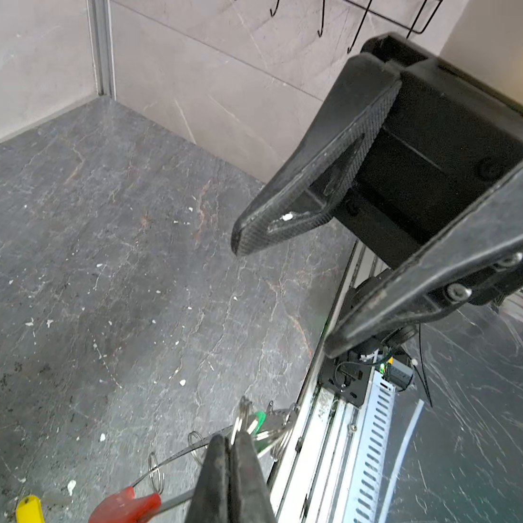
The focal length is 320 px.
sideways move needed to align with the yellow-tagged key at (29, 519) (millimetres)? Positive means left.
203
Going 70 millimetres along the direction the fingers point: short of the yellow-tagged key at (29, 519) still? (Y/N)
Y
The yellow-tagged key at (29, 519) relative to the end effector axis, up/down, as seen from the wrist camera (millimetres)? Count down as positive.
270
